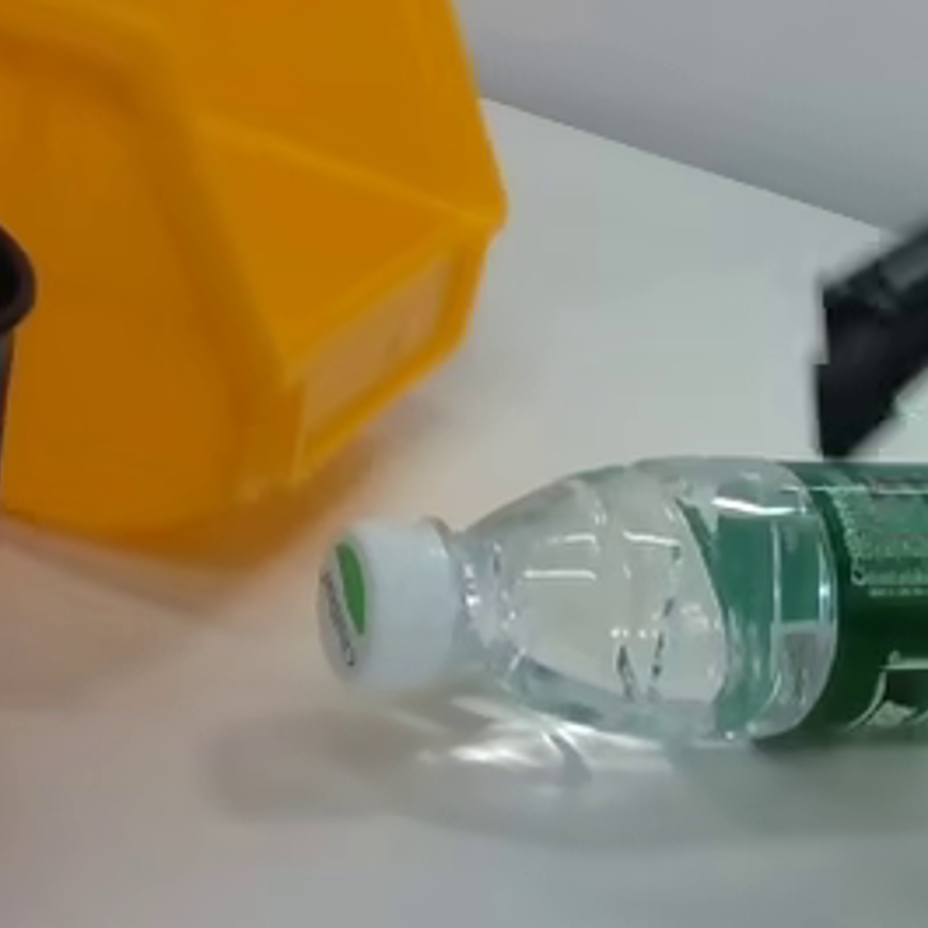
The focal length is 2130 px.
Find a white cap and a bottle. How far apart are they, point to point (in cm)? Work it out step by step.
White cap: at (386, 572), depth ≈ 40.0 cm
Bottle: at (684, 604), depth ≈ 42.1 cm
Gap across the image ≈ 5.6 cm
Depth gap = 42.1 − 40.0 = 2.1 cm
Total distance = √(gap across the image² + depth gap²) = √(5.6² + 2.1²) = 6.0 cm
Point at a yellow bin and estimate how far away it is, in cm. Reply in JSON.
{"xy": [264, 43], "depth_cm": 52.9}
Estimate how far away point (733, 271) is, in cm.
73.4
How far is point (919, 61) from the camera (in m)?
0.824
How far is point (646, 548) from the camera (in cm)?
42.1
